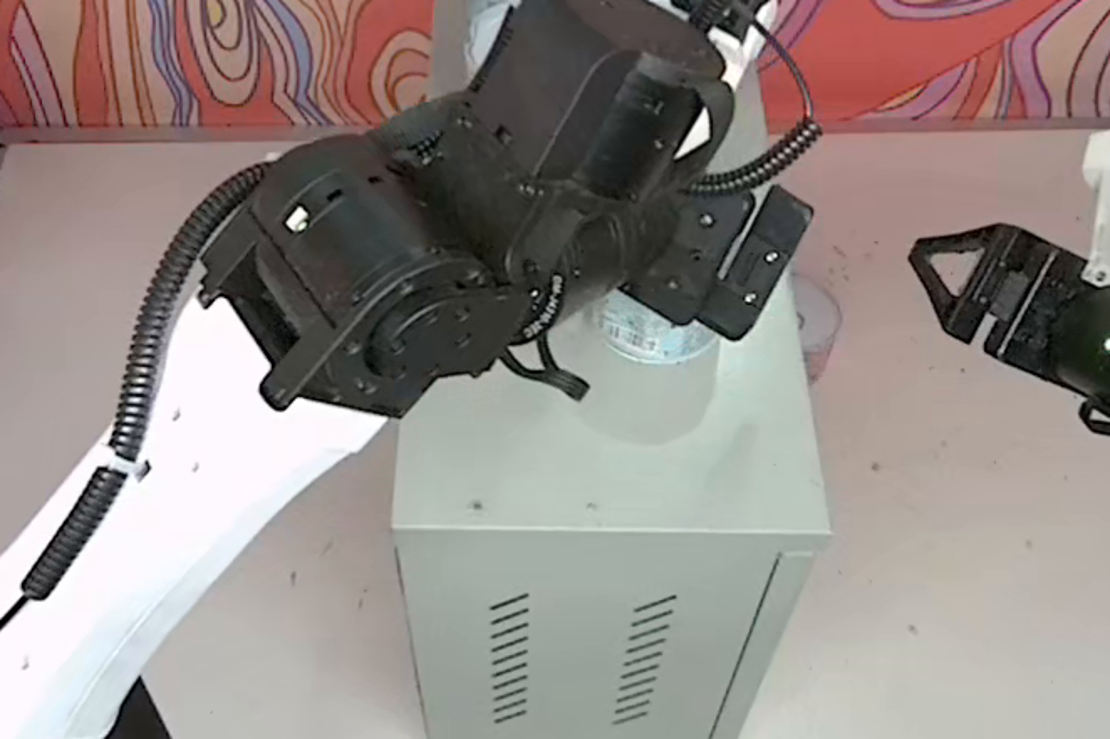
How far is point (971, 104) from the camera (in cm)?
128.2
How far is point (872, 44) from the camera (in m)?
1.209
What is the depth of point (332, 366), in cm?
37.1
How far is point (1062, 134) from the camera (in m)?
1.277
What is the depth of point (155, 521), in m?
0.394
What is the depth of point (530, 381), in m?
0.458
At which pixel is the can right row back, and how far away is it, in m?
(819, 312), 1.025 m
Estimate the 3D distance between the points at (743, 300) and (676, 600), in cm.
19.9
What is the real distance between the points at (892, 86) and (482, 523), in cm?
83.8
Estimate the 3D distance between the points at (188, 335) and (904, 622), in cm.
69.1
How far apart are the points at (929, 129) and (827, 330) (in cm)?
36.8
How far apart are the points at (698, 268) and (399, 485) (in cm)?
18.9
